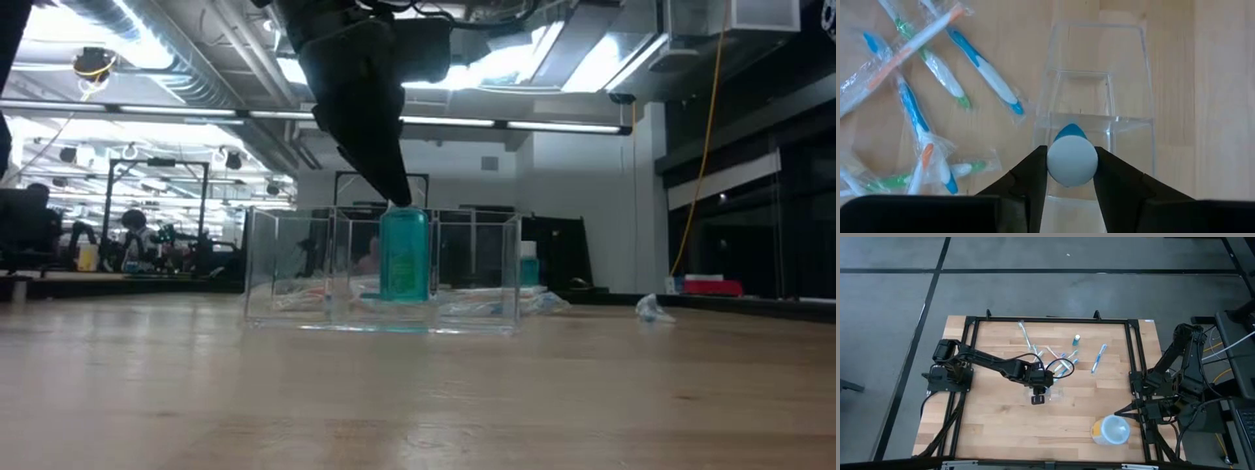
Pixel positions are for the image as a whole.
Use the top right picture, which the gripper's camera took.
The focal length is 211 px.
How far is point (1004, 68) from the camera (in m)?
0.21
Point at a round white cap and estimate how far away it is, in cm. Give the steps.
Location: (1071, 160)
Opposite edges: (1072, 135), (1072, 186)
Span in pixels = 186 − 135 = 51 px
Physical span ≈ 2.2 cm
Distance from the camera = focal length × physical span ÷ span in pixels = 211 × 2.2 ÷ 51 = 9.1 cm
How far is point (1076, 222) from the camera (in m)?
0.19
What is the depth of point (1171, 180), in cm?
18.9
